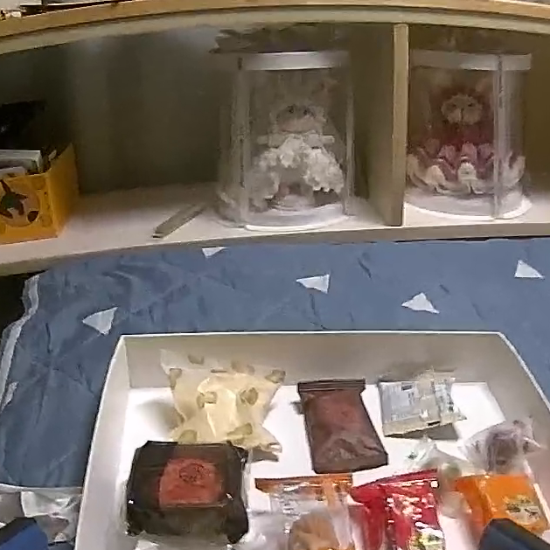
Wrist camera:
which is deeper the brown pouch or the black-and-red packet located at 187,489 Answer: The brown pouch.
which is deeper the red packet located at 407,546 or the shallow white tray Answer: The shallow white tray.
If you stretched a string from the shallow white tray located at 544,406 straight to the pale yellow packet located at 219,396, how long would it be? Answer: Roughly 9.5 inches.
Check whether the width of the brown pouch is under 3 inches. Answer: Yes.
